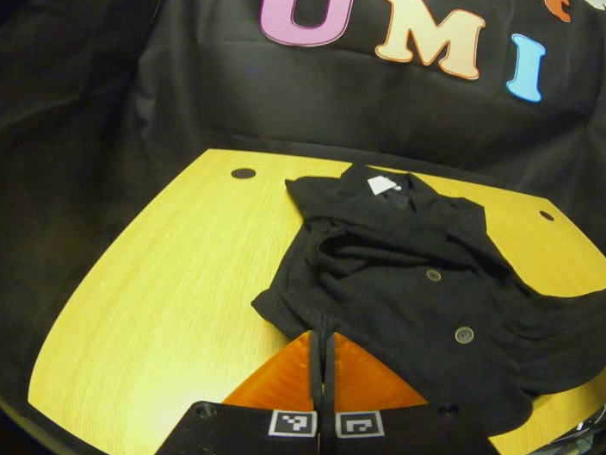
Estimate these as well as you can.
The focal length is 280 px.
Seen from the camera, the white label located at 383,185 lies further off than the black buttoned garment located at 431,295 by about 23.7 cm.
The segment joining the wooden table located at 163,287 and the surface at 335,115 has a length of 67.1 cm.
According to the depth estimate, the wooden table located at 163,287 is 27.7 cm from the camera.
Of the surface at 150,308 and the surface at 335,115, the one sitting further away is the surface at 335,115.
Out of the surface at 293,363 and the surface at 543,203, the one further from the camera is the surface at 543,203.
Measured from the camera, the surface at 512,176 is 76.2 cm away.
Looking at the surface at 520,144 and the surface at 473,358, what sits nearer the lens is the surface at 473,358.
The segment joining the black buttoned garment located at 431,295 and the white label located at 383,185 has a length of 30.0 cm.
